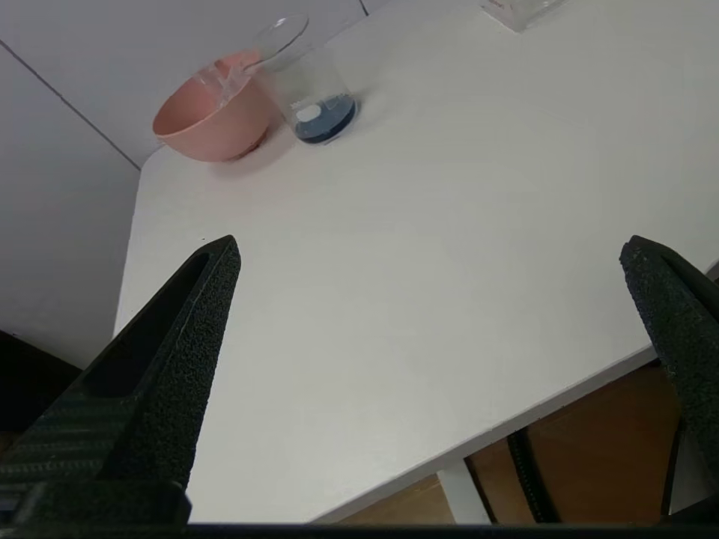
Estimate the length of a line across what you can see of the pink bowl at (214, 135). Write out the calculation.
Physical size ≈ 13.5 cm
Edge pixels: (154, 119), (269, 120)
Size in pixels = √((269 − 154)² + (120 − 119)²) = 115 px
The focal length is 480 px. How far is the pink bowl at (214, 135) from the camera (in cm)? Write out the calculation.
Distance from the camera = focal length × physical size ÷ size in pixels = 480 × 13.5 ÷ 115 = 56.3 cm
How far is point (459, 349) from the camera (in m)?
0.308
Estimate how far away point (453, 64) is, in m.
0.499
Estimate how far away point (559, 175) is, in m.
0.353
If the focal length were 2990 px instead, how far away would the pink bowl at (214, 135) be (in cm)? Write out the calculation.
Distance from the camera = focal length × physical size ÷ size in pixels = 2990 × 13.5 ÷ 115 = 351.0 cm
